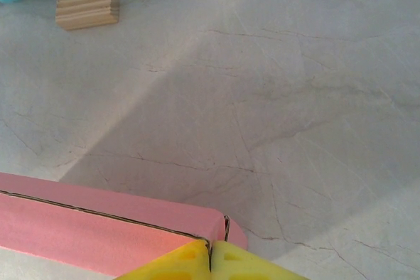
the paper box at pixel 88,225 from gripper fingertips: 5.0 centimetres
